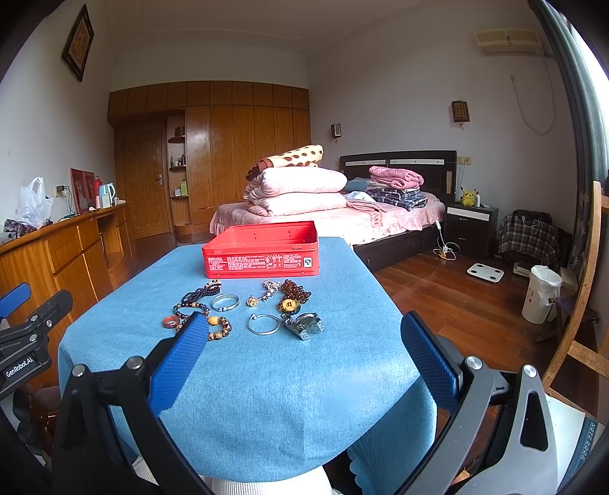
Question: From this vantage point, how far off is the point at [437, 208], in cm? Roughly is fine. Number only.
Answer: 204

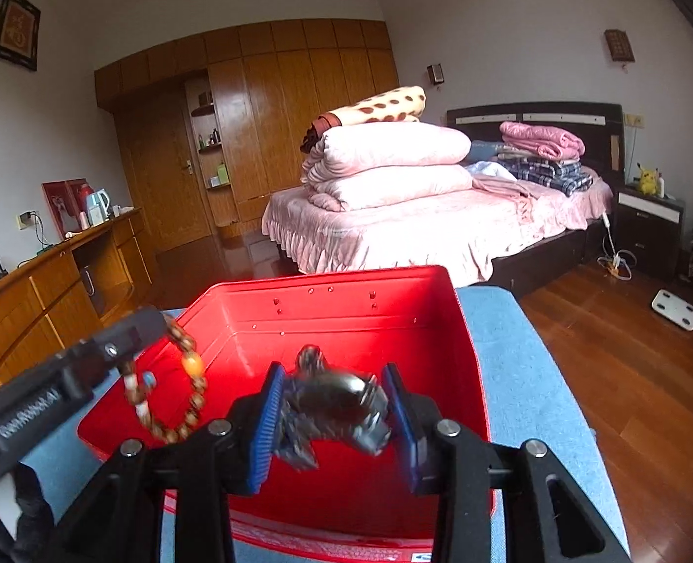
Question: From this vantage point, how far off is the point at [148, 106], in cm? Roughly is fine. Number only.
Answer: 270

